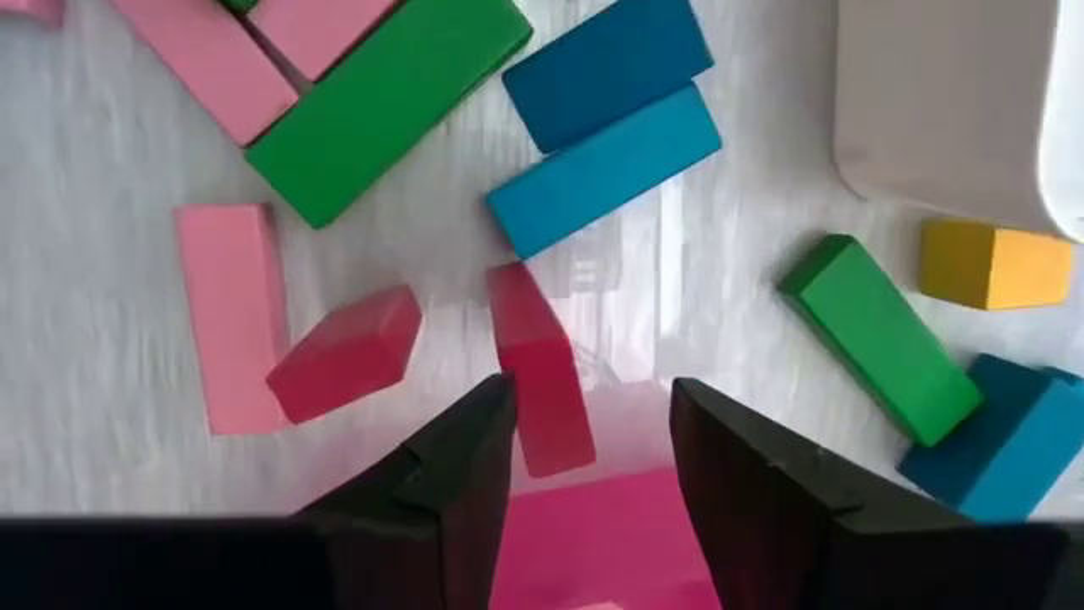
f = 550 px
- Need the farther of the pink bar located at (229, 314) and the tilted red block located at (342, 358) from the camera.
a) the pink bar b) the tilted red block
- a)
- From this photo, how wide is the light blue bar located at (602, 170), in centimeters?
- 2.4 cm.
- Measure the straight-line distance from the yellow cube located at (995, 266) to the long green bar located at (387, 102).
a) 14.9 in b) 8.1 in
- b)
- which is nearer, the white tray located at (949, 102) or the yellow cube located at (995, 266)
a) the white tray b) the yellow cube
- a)
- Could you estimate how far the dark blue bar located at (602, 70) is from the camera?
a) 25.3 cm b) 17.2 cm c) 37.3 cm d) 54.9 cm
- b)
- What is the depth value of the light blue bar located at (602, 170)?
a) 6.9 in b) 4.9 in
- a)
